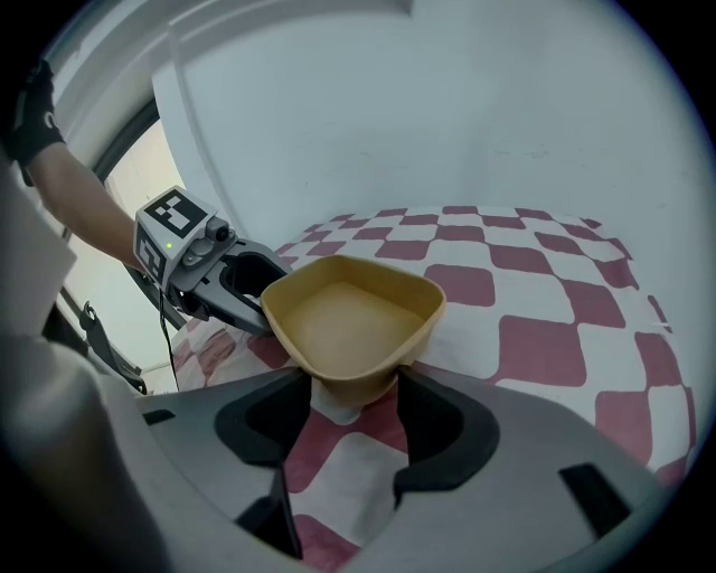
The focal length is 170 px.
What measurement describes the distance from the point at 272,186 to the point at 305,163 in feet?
0.491

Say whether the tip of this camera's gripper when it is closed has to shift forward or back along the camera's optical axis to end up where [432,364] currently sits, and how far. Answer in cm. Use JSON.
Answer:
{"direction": "forward", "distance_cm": 2.0}

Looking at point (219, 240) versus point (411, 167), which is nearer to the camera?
point (219, 240)

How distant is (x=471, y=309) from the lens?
0.155m

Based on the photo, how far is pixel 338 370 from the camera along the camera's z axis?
11.5 centimetres

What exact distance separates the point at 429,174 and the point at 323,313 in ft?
2.545

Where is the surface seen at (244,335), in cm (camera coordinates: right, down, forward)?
(-16.4, 7.5, 21.2)

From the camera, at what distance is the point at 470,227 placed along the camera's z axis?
281 millimetres

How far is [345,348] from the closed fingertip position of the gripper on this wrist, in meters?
0.021

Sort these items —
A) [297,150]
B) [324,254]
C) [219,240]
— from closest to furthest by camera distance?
1. [219,240]
2. [324,254]
3. [297,150]

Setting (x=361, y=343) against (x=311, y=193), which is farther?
(x=311, y=193)

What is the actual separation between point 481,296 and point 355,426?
0.177 metres

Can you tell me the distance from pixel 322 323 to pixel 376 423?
0.092 m

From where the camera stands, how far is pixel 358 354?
0.400 feet

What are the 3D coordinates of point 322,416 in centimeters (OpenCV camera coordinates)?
(-2.8, 10.7, 11.3)

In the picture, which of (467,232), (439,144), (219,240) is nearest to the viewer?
(219,240)

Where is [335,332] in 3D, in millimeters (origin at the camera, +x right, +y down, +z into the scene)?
(-20, 42, 140)

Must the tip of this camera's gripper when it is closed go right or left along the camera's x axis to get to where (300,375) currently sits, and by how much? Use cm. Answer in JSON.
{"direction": "left", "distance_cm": 2.3}

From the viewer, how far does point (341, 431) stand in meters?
0.102

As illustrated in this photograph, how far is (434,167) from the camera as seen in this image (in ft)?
2.022

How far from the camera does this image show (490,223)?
276 millimetres

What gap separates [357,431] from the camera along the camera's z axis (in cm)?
10.0

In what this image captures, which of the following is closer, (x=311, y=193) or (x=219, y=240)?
(x=219, y=240)

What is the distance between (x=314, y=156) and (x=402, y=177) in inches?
14.04

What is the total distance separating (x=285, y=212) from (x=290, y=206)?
0.095 feet

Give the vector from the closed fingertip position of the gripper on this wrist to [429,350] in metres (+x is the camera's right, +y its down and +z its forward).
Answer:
(0.069, 0.006, 0.030)

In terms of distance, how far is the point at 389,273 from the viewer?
0.143 meters
